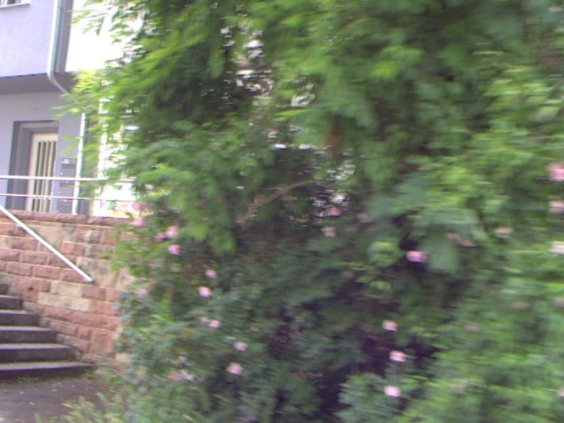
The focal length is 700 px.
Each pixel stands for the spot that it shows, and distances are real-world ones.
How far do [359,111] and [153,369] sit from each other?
6.15 feet

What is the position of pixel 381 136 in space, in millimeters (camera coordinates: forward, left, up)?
(3401, -472, 333)

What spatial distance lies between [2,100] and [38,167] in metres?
1.43

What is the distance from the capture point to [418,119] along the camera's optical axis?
3173 millimetres

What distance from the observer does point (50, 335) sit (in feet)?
27.2

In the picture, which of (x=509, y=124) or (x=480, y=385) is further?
(x=509, y=124)

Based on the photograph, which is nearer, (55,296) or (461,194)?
(461,194)

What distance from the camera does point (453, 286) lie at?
3.07 m

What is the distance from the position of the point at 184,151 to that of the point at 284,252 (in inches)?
30.3

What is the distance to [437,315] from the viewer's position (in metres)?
3.33

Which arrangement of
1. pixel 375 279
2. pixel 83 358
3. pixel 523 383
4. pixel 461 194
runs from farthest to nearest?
pixel 83 358 > pixel 375 279 > pixel 461 194 > pixel 523 383

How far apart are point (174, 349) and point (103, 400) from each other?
3.77 m

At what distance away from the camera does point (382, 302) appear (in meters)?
3.63

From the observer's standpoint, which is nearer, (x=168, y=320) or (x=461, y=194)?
(x=461, y=194)

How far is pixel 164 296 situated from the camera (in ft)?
14.1

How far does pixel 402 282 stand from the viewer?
3.59 metres

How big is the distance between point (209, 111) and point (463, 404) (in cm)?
243

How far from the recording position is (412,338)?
3367mm

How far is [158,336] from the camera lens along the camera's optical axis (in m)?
3.43

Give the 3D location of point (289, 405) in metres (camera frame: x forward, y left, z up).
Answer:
(4.02, -0.04, -1.10)

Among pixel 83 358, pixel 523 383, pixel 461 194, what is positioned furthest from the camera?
pixel 83 358

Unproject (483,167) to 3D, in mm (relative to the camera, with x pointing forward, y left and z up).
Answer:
(3264, -917, 184)

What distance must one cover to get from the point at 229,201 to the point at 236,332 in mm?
698
